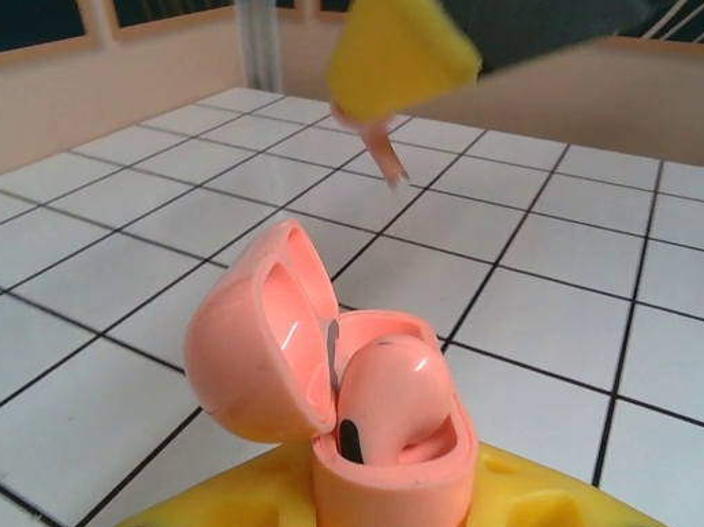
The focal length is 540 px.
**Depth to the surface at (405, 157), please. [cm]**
Roughly 59.2 cm.

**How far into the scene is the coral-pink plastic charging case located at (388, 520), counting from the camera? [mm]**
Roughly 61 mm.

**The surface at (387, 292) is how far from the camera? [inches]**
Roughly 15.1 in.

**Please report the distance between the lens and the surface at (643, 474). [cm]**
Roughly 25.4 cm.

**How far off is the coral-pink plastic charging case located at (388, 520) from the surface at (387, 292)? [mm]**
Roughly 325 mm.

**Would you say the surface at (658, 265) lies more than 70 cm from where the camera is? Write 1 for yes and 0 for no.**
0

